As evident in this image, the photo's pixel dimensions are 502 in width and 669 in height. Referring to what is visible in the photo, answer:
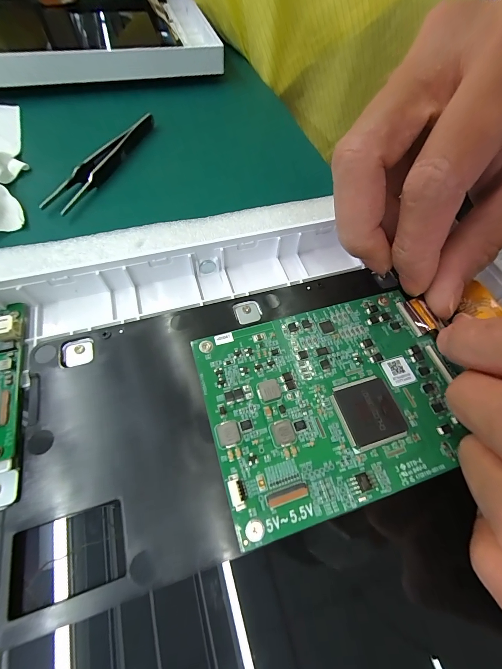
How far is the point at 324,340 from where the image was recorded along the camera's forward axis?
114 mm

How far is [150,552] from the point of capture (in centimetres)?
8.3

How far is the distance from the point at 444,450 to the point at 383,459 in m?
0.02

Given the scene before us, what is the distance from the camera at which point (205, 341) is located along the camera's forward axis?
0.11 metres

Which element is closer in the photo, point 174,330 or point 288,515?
point 288,515

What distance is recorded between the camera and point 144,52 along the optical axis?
0.765ft

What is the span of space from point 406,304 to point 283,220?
8.4 cm

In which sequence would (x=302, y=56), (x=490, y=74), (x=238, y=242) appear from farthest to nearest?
(x=302, y=56) → (x=238, y=242) → (x=490, y=74)

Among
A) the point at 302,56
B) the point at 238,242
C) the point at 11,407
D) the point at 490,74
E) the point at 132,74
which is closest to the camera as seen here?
the point at 490,74

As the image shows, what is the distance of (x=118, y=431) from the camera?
0.10 meters

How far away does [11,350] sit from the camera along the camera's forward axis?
4.34 inches

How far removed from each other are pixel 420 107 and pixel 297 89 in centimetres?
27.6

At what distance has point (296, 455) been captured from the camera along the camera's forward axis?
0.09m

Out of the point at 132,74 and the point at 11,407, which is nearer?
the point at 11,407

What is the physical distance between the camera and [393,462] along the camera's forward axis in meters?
0.09

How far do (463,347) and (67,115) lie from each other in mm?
327

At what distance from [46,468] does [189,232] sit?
124 millimetres

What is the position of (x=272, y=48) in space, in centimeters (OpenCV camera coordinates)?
(2.0, -26.9, 26.7)

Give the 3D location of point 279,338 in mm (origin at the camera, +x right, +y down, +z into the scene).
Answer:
(11, 2, 114)

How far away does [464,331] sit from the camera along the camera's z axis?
0.298ft

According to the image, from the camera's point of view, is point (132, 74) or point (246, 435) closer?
point (246, 435)

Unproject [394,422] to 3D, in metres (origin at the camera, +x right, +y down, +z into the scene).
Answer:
(0.050, 0.031, 0.099)

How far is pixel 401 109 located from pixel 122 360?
13.0cm
